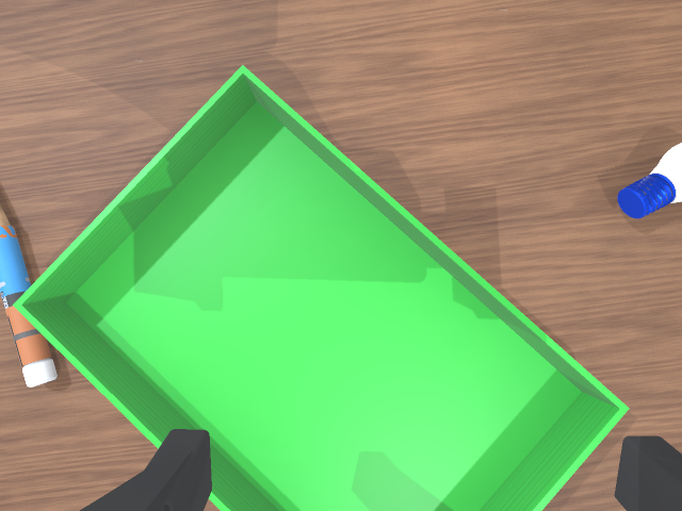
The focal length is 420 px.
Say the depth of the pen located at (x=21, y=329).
Roughly 0.170 m from the viewpoint.
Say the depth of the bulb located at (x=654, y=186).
Roughly 0.162 m from the viewpoint.
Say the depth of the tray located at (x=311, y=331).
Roughly 0.175 m from the viewpoint.
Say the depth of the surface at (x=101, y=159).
Roughly 0.186 m from the viewpoint.
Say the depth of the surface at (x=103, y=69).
Roughly 0.189 m from the viewpoint.
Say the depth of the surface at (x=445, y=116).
Roughly 0.185 m from the viewpoint.
